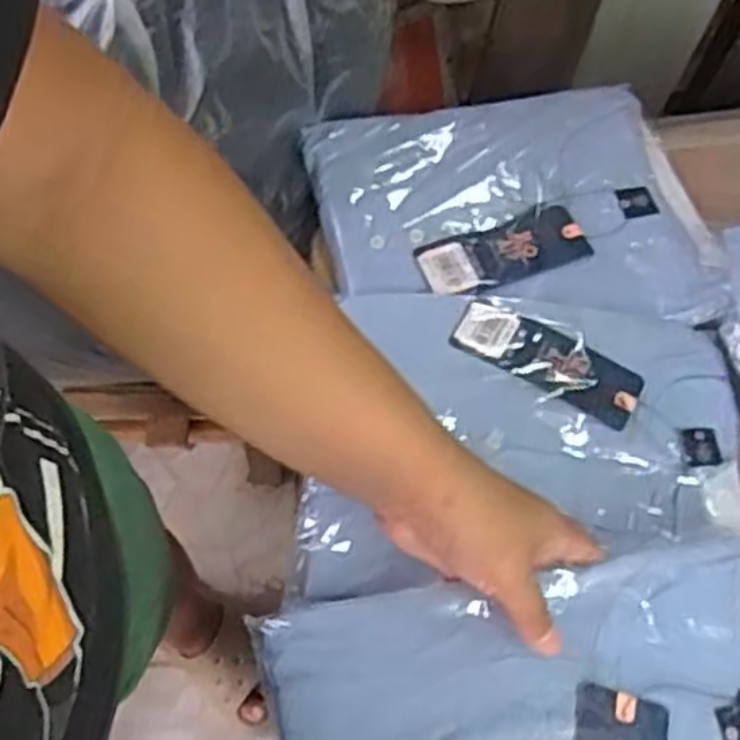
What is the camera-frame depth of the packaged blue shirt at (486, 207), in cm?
62.8
